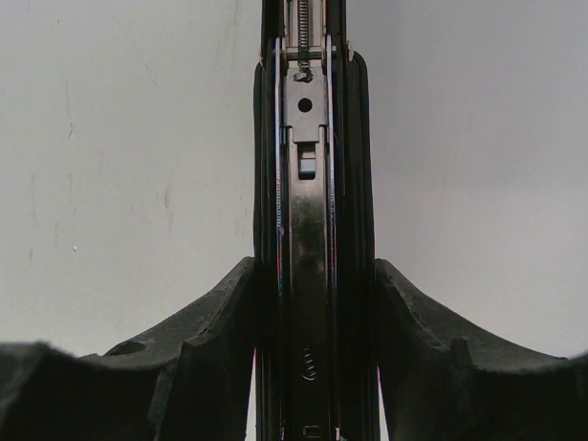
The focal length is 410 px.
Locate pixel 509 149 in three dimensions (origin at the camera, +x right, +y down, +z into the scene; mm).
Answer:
(101, -33, 186)

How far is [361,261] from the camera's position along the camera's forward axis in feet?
0.416

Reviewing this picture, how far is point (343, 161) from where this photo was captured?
4.88 inches

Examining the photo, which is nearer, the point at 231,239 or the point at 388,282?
the point at 388,282

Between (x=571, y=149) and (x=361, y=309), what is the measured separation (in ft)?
0.466

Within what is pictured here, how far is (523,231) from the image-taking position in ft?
0.631

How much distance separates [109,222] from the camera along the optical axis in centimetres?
18.6

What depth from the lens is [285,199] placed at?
12.3cm

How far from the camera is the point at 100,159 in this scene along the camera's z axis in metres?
0.182

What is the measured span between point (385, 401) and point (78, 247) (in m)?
0.146

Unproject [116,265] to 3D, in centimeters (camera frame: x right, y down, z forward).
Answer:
(-7.9, 2.0, 19.0)

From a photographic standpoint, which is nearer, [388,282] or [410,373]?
[410,373]

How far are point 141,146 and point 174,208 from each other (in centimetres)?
3.0

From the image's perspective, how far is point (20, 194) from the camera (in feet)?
0.601

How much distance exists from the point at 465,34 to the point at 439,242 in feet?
0.310

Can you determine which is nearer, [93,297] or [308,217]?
[308,217]

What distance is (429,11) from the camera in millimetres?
175

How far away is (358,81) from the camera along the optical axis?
0.428ft

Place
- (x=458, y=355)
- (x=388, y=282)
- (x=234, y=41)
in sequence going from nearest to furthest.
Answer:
(x=458, y=355) → (x=388, y=282) → (x=234, y=41)

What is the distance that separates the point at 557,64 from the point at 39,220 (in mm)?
243

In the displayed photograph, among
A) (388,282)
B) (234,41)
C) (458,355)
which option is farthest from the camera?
(234,41)

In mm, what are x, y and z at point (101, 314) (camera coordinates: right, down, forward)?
(-87, 43, 193)

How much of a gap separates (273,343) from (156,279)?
3.63 inches
